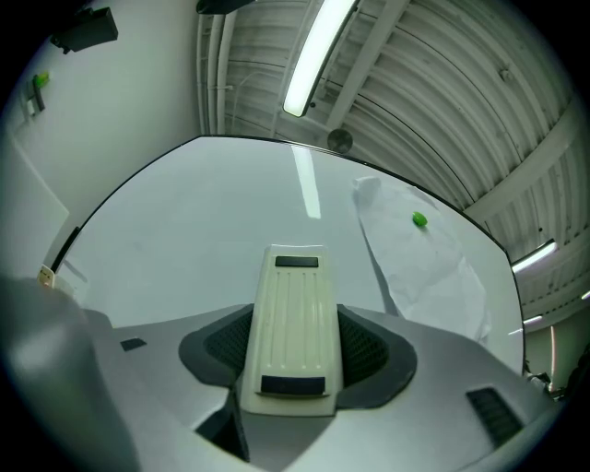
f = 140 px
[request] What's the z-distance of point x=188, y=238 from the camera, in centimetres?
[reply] Estimated at 15.4 centimetres.
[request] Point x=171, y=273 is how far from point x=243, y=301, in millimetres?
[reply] ~96 millimetres
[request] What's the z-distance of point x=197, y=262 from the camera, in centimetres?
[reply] Point x=197, y=262 sits about 13.6 centimetres away.
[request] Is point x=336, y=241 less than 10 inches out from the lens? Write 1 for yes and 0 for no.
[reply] 1
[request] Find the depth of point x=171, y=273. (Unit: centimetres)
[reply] About 12.5 centimetres.
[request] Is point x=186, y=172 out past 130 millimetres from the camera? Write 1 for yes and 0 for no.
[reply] 1
